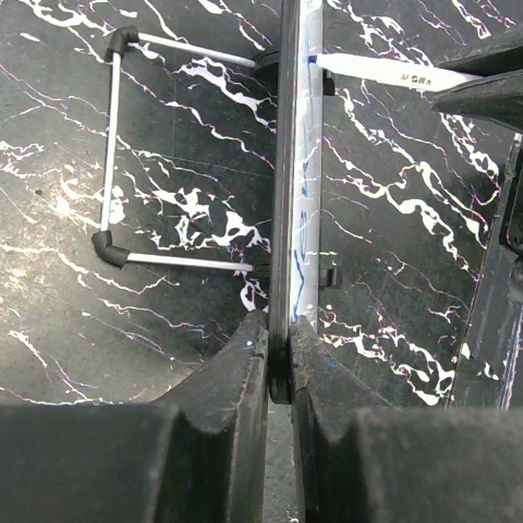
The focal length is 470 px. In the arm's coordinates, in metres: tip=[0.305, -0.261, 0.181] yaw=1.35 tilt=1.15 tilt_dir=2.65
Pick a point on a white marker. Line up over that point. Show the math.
White marker: at (398, 73)
Spot straight below the gripper: (144, 341)
Error right in the image: about 0.062 m
Error up in the image: about 0.111 m
Image right, in the arm's axes = (cos(yaw), sin(yaw)) = (cos(1.35), sin(1.35)) = (0.219, 0.976)
Image up, in the arm's axes = (-sin(yaw), cos(yaw)) = (-0.976, 0.219)
Move = error right * image right + error up * image up = 0.062 * (0.219, 0.976) + 0.111 * (-0.976, 0.219) = (-0.095, 0.085) m
Target = tip + move = (0.305, -0.261) + (-0.095, 0.085) = (0.210, -0.176) m
Distance to move = sqrt((-0.095)^2 + 0.085^2) = 0.127 m
Lined up already (within 0.02 m)? 0.127 >= 0.02, so no
